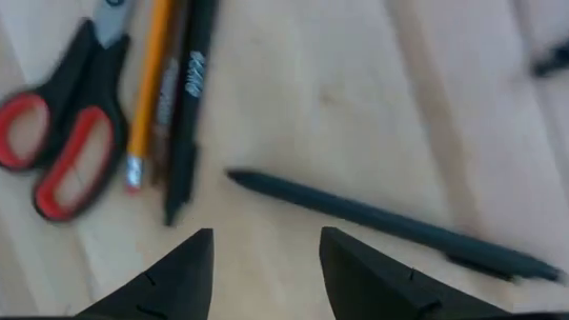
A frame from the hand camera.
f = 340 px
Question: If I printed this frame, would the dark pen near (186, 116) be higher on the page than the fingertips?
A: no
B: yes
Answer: B

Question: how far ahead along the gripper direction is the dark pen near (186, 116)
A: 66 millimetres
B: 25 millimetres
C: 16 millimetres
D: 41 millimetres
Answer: A

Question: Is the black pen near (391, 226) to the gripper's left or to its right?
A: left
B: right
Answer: B

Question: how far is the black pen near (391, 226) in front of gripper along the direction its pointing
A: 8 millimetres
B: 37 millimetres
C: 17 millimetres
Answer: B

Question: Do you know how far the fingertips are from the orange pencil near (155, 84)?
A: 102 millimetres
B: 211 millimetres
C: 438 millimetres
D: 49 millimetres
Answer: A

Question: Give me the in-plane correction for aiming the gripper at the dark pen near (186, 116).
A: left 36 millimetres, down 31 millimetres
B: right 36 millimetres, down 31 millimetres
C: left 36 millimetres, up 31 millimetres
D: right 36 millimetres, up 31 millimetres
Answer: C

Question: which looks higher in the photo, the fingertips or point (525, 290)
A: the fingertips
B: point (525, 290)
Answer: A

